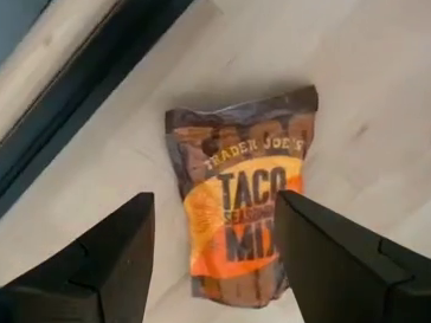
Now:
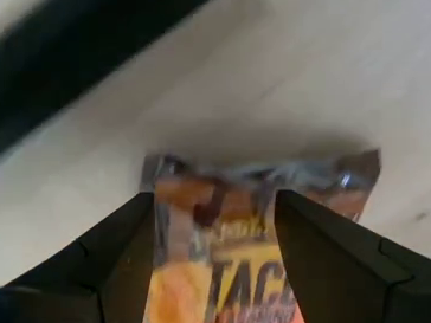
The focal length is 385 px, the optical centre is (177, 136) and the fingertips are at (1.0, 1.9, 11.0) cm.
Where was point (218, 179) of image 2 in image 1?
[213, 122]
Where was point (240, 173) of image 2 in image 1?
[228, 114]
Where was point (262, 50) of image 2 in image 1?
[222, 34]
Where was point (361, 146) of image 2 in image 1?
[304, 83]
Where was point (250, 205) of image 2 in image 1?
[237, 135]
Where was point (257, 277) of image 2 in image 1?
[252, 181]
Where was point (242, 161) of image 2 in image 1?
[228, 105]
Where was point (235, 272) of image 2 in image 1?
[237, 181]
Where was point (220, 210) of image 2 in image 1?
[219, 142]
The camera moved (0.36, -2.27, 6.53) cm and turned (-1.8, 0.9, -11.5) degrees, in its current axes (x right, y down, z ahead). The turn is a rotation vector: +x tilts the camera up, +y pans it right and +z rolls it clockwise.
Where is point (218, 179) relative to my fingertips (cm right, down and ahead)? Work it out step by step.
In image 1: (213, 122)
Lens distortion: small
Without the rotation = (213, 122) rotated by (1.8, -0.9, 11.5) degrees = (210, 117)
Shift in y = 117 − 179 = -62 px
Pixels from centre = 117 − 136 = -19 px
Depth = (focal length × move down − pixels from centre × move ahead) ÷ shift = (385 × (-2.27) − (-19) × 6.53) ÷ (-62) = (-873.95 − (-124.07)) ÷ (-62) = -749.88 ÷ (-62) = 12.1 cm
Right of the camera = (x − centre x) × depth ÷ focal length = (218 − 177) × 12.1 ÷ 385 = 1.3 cm
Down from the camera = (y − centre y) × depth ÷ focal length = (179 − 136) × 12.1 ÷ 385 = 1.4 cm
From the fingertips = (right, down, depth) − fingertips = (1.3, 1.4, 12.1) − (1.0, 1.9, 11.0) = (0.3, -0.5, 1.1) cm
Between the fingers? maybe
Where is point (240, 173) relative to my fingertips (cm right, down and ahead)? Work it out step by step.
In image 1: (228, 114)
Lens distortion: small
Without the rotation = (228, 114) rotated by (1.8, -0.9, 11.5) degrees = (227, 112)
Shift in y = 112 − 173 = -61 px
Pixels from centre = 112 − 136 = -24 px
Depth = (focal length × move down − pixels from centre × move ahead) ÷ shift = (385 × (-2.27) − (-24) × 6.53) ÷ (-61) = (-873.95 − (-156.72)) ÷ (-61) = -717.23 ÷ (-61) = 11.8 cm
Right of the camera = (x − centre x) × depth ÷ focal length = (240 − 177) × 11.8 ÷ 385 = 1.9 cm
Down from the camera = (y − centre y) × depth ÷ focal length = (173 − 136) × 11.8 ÷ 385 = 1.1 cm
From the fingertips = (right, down, depth) − fingertips = (1.9, 1.1, 11.8) − (1.0, 1.9, 11.0) = (0.9, -0.8, 0.8) cm
Between the fingers? maybe
